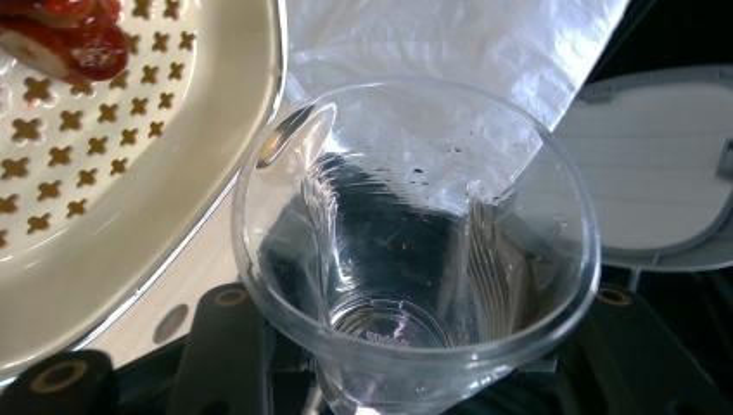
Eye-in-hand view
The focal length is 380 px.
In the depth comparison of point (57, 64) and point (127, 244), the closer one is point (57, 64).
Relative to the camera, point (640, 237) is deeper than point (516, 63) by 4.1 inches.
The additional distance from the camera to point (593, 101), beyond point (211, 37), is 9.0 inches.
The distance between the lens and point (102, 40) is 3.9 inches.
Point (127, 244) and point (211, 37) are 3.2 inches apart.
The distance of point (593, 101) from point (516, 63) is about 9.3 inches.
